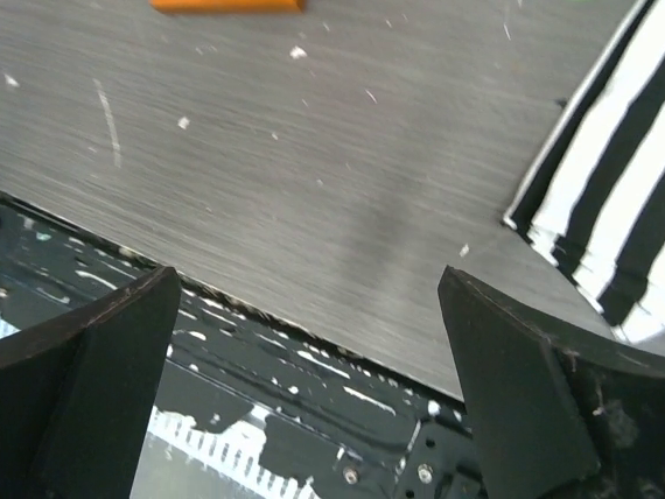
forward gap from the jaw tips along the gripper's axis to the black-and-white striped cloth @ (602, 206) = 3.9 inches
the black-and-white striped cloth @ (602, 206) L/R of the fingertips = right
